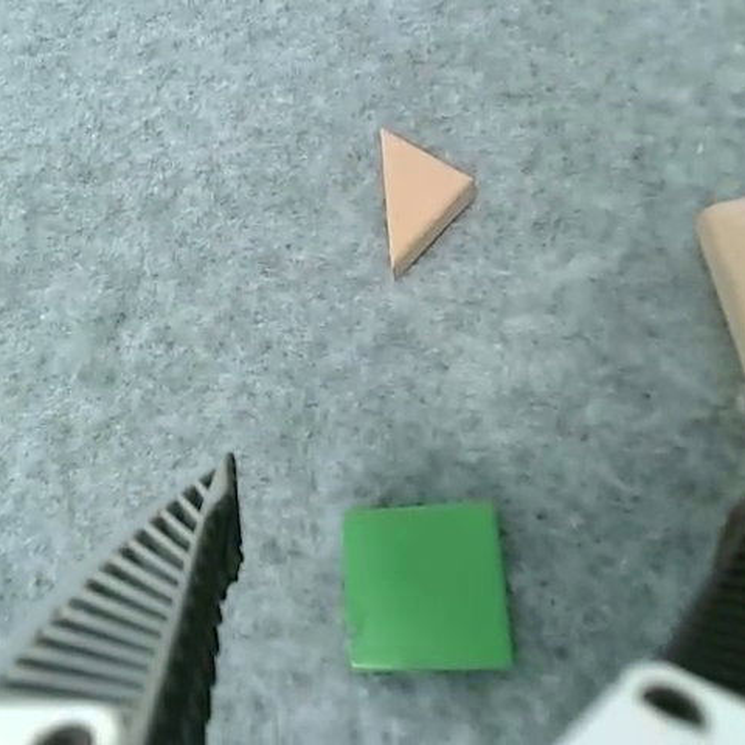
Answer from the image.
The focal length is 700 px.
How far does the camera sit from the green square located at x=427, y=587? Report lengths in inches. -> 6.1
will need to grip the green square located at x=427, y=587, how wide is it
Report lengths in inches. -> 1.4
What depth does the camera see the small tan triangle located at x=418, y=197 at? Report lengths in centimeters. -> 19.0
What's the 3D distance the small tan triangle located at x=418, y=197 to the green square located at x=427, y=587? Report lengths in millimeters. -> 102
